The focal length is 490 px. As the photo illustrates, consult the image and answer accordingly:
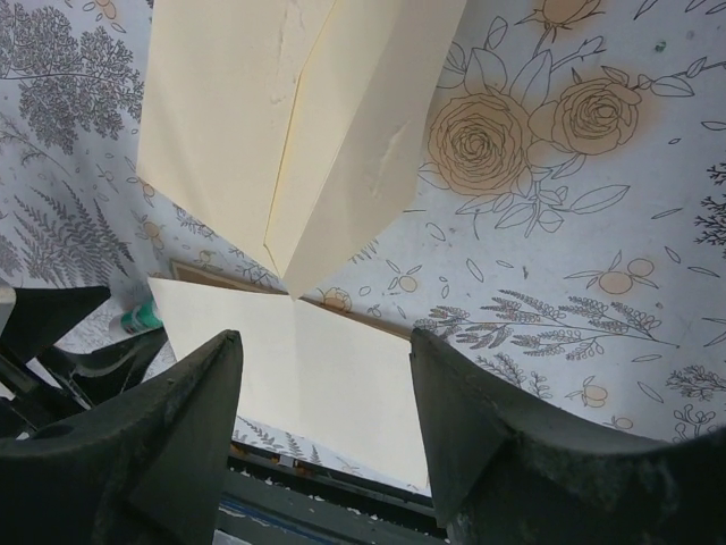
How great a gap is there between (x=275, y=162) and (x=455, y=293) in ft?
0.353

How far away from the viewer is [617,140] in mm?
176

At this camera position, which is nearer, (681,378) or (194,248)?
(681,378)

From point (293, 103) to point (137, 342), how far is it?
8.62 inches

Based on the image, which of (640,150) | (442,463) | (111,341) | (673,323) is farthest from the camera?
(111,341)

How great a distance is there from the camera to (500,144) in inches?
7.56

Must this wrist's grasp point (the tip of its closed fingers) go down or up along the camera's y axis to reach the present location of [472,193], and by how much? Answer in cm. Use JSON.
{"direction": "up", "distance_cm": 5.3}

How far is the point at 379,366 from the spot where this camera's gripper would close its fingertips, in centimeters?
14.1

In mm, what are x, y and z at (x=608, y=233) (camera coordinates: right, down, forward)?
(93, -15, 193)

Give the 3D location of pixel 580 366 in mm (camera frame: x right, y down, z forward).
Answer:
(98, 43, 229)

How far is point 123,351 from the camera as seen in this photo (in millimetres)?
326

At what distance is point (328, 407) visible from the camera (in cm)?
32.4

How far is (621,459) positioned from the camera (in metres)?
0.044

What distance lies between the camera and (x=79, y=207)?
328 mm

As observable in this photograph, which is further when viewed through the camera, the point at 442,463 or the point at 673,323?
the point at 673,323

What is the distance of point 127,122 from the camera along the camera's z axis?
0.267m

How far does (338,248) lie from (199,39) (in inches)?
4.62

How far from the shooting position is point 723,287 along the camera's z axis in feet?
0.612

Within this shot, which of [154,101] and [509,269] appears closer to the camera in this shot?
[509,269]

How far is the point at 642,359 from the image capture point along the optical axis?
0.214 meters

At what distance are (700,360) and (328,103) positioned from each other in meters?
0.185

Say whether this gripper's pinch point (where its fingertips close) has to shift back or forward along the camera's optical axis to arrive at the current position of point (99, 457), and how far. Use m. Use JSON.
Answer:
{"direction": "back", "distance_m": 0.092}

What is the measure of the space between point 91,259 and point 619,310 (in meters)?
0.344

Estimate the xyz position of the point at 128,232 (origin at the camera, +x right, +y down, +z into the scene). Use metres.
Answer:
(-0.158, -0.027, 0.319)

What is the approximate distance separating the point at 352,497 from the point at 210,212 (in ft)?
0.806

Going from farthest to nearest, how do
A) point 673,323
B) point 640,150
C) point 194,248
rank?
point 194,248 → point 673,323 → point 640,150

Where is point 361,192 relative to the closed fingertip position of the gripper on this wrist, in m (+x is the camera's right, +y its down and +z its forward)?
(0.010, -0.057, 0.080)
